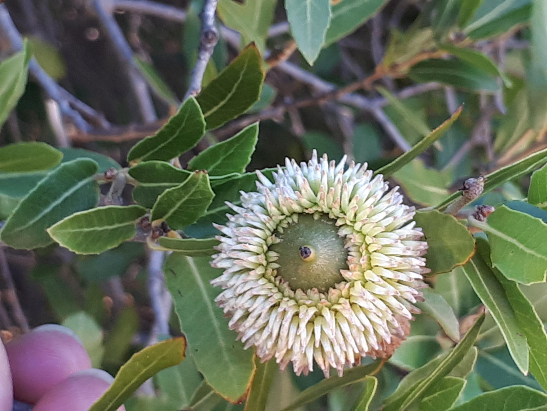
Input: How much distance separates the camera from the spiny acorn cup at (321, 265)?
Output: 11.3 cm
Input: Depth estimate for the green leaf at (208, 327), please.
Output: 12.2 cm
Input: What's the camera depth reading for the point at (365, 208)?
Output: 11.4 cm
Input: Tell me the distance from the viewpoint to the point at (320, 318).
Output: 11.5 cm
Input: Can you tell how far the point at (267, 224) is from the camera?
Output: 11.5 cm
